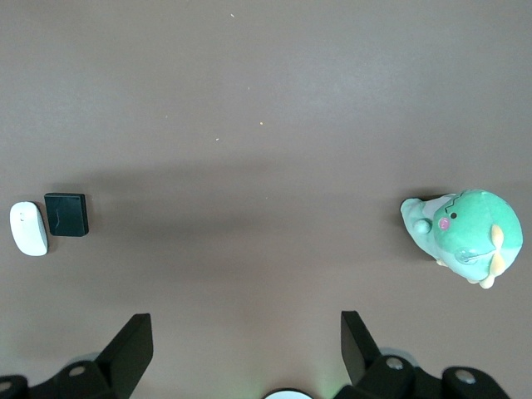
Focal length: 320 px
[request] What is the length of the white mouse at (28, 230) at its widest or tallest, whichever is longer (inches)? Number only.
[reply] 4.4
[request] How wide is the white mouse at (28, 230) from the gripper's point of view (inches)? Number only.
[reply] 2.4
